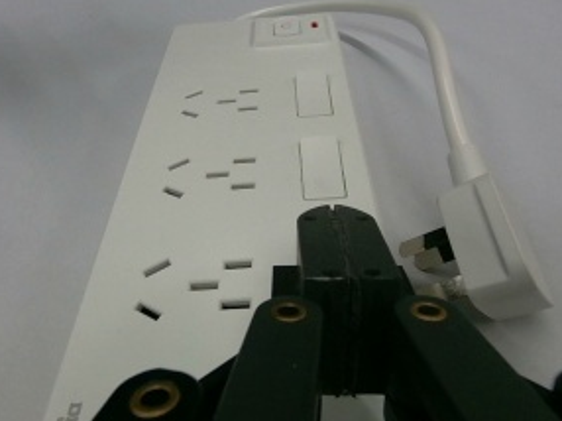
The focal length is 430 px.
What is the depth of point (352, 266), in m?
0.080
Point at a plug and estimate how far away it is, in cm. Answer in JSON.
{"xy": [480, 240], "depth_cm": 11.0}
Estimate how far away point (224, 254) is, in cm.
12.2
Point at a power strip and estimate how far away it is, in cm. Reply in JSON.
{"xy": [246, 156], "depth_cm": 14.9}
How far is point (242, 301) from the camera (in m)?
0.112
